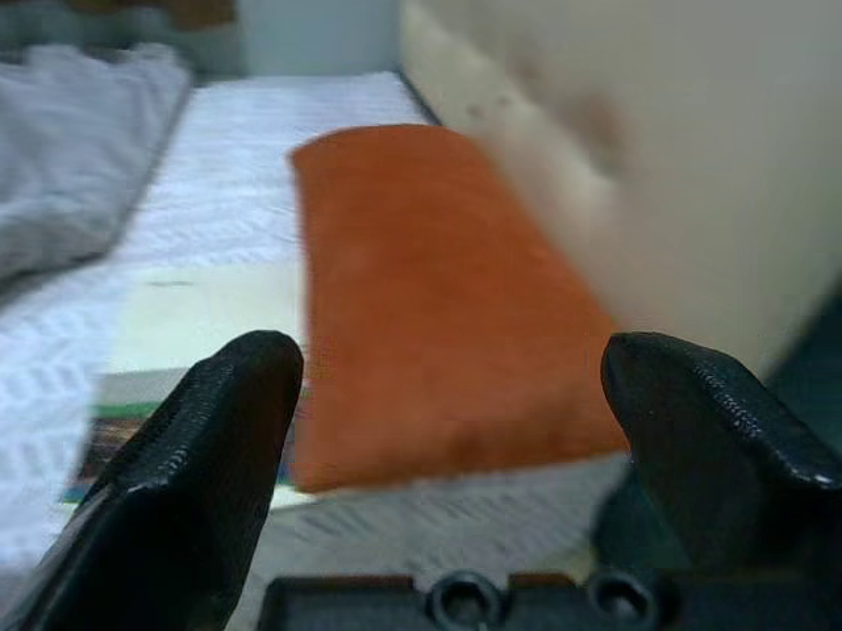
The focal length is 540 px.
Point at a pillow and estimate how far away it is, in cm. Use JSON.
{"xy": [461, 335], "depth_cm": 34.6}
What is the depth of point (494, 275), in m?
0.39
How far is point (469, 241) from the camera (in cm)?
41.8
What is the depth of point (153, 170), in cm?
71.9
